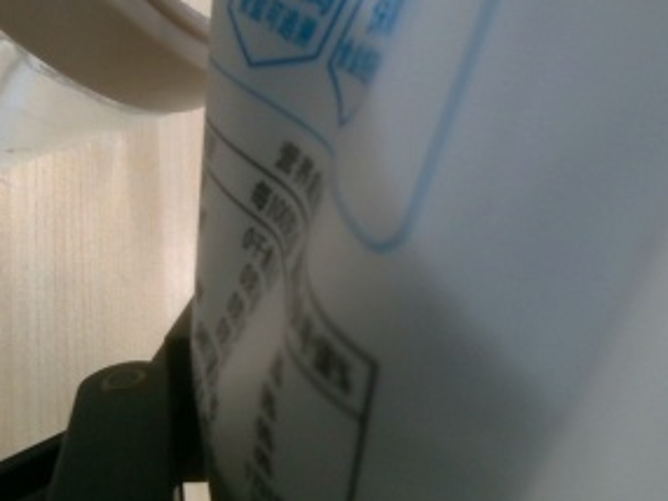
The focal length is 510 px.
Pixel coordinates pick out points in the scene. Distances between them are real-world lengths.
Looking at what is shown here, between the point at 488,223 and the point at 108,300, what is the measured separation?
0.145m

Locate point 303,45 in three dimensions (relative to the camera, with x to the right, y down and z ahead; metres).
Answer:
(-0.004, -0.025, 0.063)

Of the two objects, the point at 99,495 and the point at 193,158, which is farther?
the point at 193,158

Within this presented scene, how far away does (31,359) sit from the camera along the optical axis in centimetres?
13.8

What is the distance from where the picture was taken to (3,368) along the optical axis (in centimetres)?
13.1

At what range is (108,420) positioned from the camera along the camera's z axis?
74 mm

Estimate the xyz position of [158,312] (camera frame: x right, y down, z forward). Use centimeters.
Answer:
(-6.2, 2.2, 18.1)

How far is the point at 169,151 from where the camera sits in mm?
194

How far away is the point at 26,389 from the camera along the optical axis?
0.446 ft

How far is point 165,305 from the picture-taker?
0.184 meters

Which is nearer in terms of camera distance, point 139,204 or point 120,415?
point 120,415

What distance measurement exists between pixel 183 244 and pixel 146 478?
0.141 meters

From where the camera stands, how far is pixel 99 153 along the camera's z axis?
0.538 ft

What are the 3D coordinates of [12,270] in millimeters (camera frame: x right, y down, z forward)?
(-85, 5, 135)

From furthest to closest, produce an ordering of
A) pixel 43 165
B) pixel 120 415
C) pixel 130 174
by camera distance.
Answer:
pixel 130 174 → pixel 43 165 → pixel 120 415

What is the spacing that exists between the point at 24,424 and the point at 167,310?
0.061 metres

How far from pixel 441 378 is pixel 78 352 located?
133 mm

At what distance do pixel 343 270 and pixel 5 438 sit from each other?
0.122m

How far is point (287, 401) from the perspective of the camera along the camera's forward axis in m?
0.061

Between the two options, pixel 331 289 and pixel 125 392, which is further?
pixel 125 392

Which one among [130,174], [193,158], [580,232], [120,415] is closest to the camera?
[580,232]

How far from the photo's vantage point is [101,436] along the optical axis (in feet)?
0.231

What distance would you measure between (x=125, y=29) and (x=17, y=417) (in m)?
0.114
